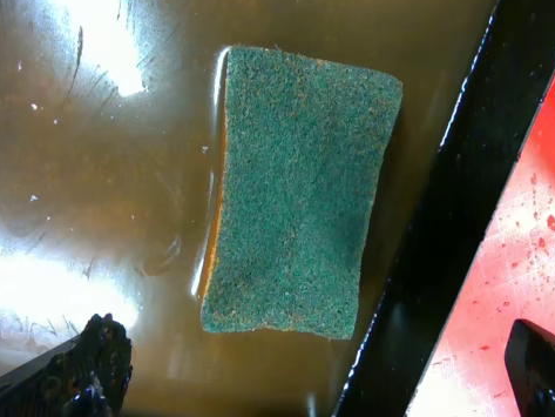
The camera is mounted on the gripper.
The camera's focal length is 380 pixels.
To drag the wet red tray at (x=528, y=276) toward the centre of the photo, which way should it be pulled, right or left? Left
Is the pixel column number of the wet red tray at (x=528, y=276) lower than that of the image's centre column? No
